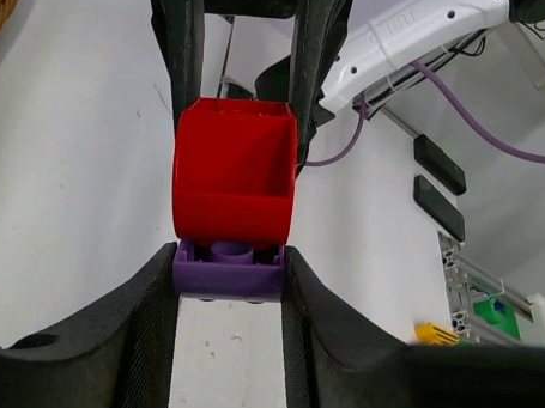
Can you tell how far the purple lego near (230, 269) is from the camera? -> 5 inches
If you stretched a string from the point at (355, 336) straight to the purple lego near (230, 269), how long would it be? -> 2 inches
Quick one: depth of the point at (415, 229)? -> 33 inches
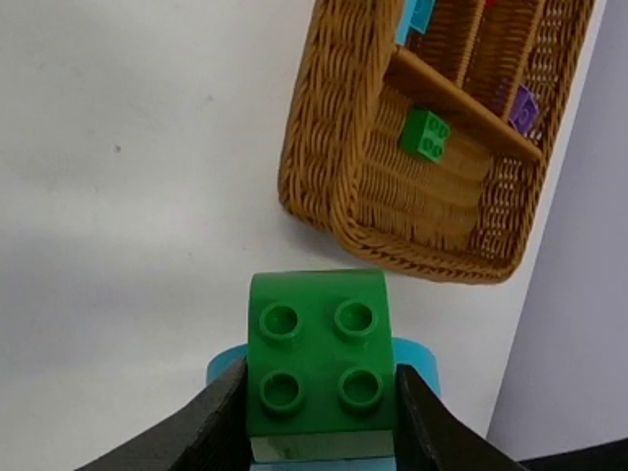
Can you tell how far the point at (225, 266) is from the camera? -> 16 inches
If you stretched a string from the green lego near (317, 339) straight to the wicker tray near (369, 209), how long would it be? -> 14 inches
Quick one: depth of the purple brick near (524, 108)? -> 22 inches
